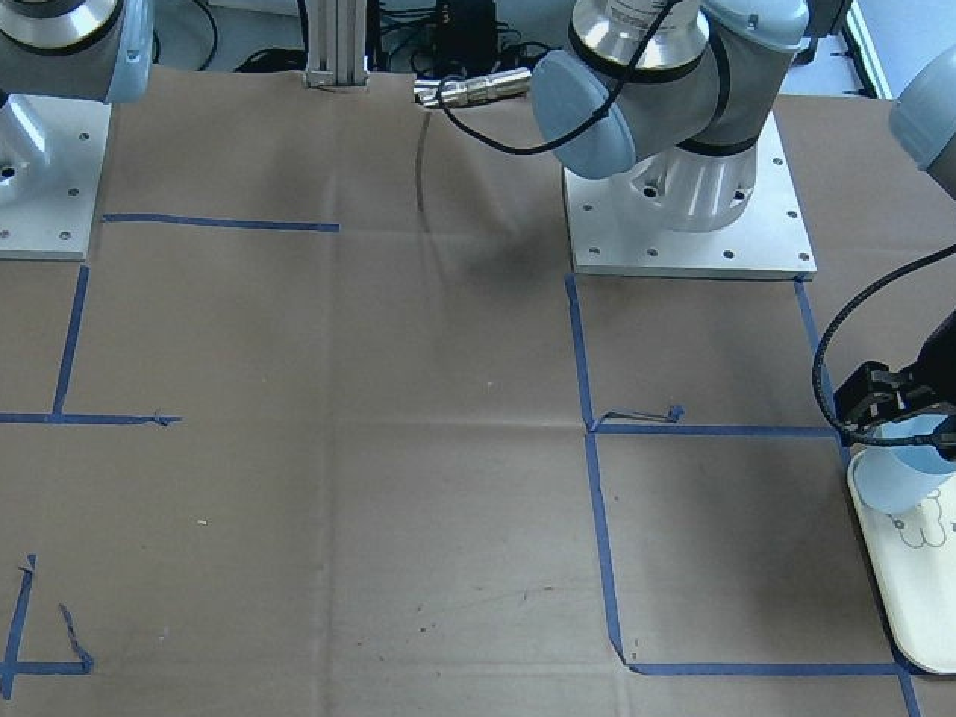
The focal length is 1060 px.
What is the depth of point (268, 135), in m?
1.16
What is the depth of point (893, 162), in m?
1.18
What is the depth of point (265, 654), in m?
0.86
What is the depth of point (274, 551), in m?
0.90
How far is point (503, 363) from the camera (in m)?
1.02
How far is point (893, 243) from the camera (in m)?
1.12
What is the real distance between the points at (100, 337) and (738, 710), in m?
0.67
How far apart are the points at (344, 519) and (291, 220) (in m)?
0.36
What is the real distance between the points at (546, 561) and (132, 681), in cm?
35.7
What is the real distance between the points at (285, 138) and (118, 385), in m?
0.36
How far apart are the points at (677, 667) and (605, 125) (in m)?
0.46
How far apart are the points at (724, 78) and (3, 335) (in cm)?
70.0
